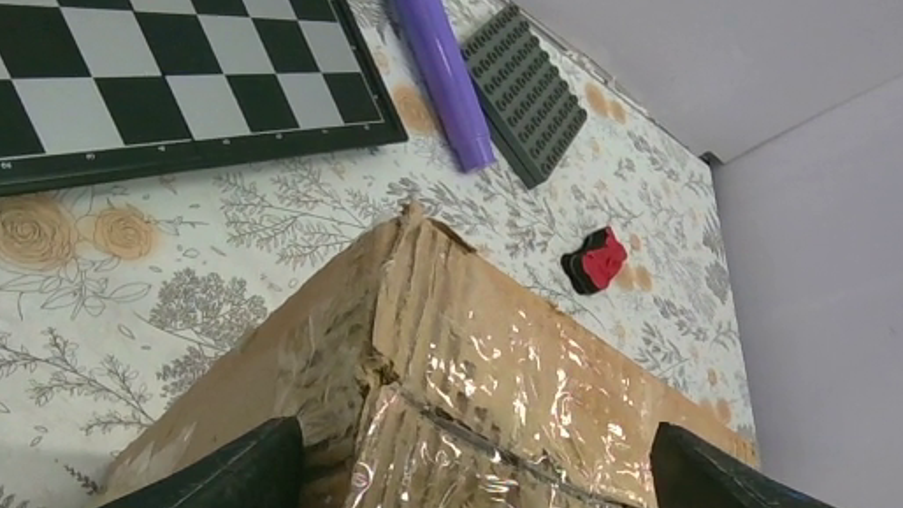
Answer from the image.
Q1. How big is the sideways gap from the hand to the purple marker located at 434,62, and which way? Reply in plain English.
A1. Roughly 3.9 cm to the left for the purple marker located at 434,62.

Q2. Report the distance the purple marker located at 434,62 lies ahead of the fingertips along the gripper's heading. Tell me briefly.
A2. About 41.7 cm, forward only.

